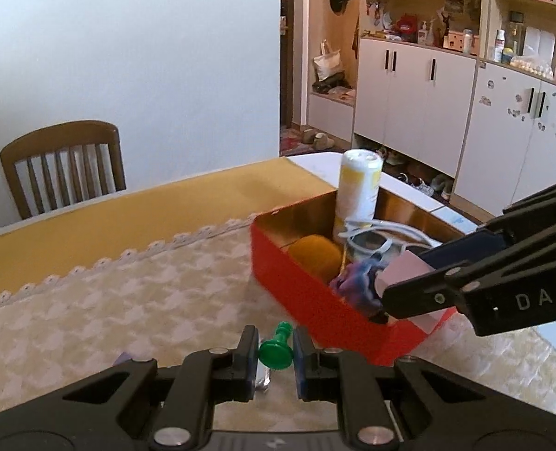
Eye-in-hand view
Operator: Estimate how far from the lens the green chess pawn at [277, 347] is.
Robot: roughly 0.129 meters
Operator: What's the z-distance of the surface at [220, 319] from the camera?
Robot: roughly 0.314 meters
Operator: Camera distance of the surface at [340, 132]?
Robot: roughly 2.872 meters
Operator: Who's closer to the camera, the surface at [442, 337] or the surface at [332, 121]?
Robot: the surface at [442, 337]
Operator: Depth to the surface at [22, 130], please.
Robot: roughly 0.882 meters
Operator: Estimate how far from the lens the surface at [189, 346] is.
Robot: roughly 0.285 meters
